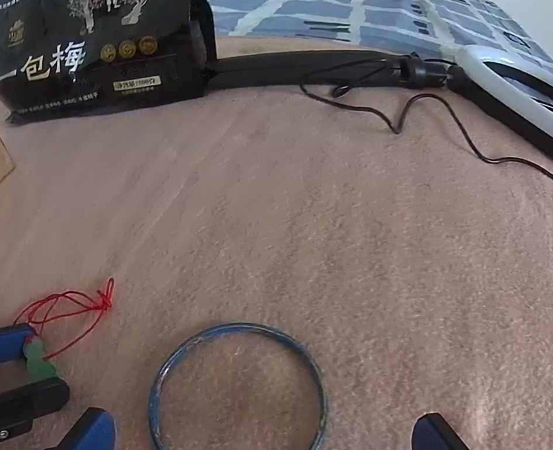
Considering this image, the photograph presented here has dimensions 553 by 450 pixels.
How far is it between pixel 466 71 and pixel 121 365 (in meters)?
0.36

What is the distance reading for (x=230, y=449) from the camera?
0.11 m

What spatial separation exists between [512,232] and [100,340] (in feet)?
0.75

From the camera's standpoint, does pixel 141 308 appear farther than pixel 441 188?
No

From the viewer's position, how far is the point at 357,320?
14.6 cm

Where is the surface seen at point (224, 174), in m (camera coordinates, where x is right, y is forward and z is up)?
(-0.030, 0.213, 0.031)

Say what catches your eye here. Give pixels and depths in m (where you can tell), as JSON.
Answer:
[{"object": "blue bangle", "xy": [237, 411]}, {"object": "black snack bag", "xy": [99, 33], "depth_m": 0.254}]

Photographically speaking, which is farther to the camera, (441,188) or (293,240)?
(441,188)

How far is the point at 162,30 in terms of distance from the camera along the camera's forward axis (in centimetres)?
24.8

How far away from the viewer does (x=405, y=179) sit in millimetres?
208

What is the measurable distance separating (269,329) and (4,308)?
14.9cm

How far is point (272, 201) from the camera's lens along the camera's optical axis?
19.6cm

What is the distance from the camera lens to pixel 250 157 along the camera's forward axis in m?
0.22

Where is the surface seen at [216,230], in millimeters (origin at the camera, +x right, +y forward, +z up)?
(-30, 183, -2)

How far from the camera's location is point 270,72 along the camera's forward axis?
0.926 ft

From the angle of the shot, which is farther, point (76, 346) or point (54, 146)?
point (54, 146)

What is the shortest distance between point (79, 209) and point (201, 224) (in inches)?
3.36

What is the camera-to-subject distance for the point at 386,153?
0.23m
